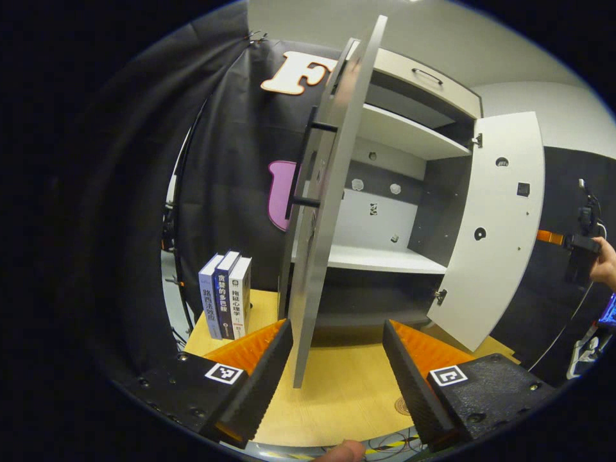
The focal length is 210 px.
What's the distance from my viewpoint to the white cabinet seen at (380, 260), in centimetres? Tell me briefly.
Approximately 54.1 cm.
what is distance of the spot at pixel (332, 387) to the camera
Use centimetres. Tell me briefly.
About 35.9 cm from the camera.
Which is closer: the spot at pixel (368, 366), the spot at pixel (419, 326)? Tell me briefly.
The spot at pixel (368, 366) is the nearer one.
